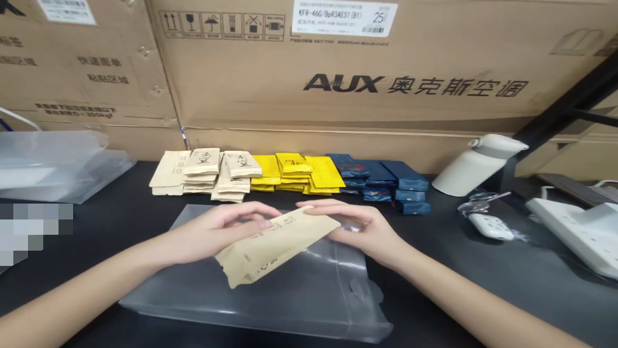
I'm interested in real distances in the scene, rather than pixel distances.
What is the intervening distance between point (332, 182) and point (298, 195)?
82mm

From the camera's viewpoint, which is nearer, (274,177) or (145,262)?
(145,262)

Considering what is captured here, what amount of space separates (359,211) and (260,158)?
252 mm

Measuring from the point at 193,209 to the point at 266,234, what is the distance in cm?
13.2

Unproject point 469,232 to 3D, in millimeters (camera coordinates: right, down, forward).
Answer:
(283, 138, 435)

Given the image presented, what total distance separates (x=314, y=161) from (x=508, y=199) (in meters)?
0.472

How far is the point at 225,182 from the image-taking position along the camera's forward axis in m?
0.330

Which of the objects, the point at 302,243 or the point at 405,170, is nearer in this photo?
the point at 302,243

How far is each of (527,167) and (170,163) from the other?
2.944ft

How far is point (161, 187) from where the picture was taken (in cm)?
32.9

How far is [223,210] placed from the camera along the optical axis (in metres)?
0.211

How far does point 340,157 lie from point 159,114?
39.7 cm

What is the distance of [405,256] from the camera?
24.7 cm

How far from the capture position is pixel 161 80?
11.50 inches

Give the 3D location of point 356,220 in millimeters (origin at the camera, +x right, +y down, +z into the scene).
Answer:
(57, 77, 274)

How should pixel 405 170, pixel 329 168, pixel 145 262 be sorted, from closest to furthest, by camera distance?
pixel 145 262 < pixel 329 168 < pixel 405 170

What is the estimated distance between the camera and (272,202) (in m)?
0.413

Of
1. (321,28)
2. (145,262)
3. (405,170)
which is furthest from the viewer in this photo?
(405,170)

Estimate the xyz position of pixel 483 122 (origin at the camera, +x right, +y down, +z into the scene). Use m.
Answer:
(0.353, -0.142, 0.475)

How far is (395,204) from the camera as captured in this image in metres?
0.437

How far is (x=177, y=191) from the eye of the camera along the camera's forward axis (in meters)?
0.333

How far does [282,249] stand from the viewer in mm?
202
